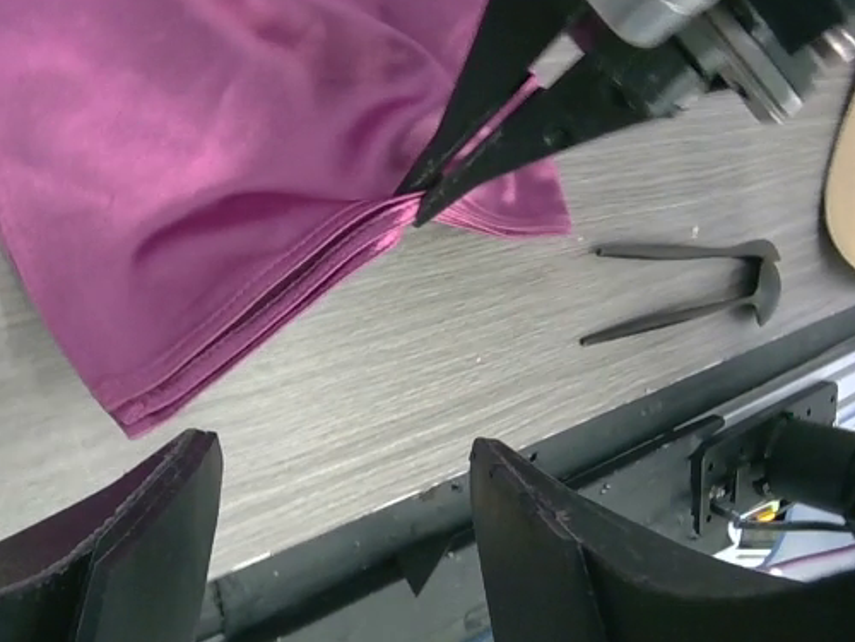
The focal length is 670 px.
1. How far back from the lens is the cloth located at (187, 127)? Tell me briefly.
Close to 238 millimeters.
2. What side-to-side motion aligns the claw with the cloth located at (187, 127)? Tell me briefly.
Just about 56 millimeters to the left.
